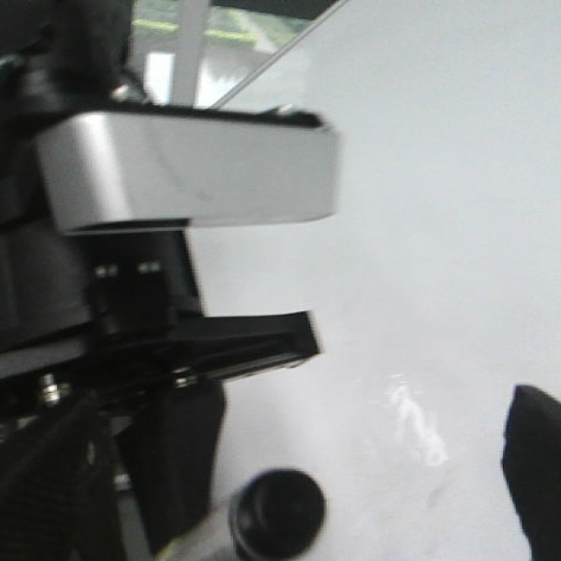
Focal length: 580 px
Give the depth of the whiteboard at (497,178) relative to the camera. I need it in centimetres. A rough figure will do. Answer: 44cm
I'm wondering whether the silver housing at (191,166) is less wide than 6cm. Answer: Yes
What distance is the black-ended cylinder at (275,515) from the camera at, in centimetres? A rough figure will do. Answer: 11cm
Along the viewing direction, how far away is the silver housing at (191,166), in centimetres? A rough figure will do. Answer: 12cm
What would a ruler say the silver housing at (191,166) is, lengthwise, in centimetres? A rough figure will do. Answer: 7cm
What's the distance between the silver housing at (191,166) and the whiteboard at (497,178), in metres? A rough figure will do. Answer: 0.36m
